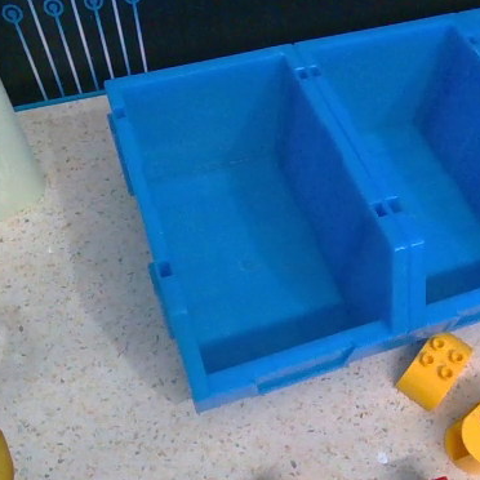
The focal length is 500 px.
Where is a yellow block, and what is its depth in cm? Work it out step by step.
Pixel: (440, 360)
Edge pixels: (414, 399), (457, 338)
Size in pixels = √((457 - 414)² + (399 - 338)²) = 75 px
Actual size ≈ 5.8 cm
Distance from the camera = focal length × actual size / size in pixels = 500 × 5.8 / 75 = 38.7 cm
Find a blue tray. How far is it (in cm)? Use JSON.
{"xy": [355, 195], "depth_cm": 34.1}
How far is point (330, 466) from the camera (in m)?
0.351
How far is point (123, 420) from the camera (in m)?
0.362
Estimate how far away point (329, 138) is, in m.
0.360
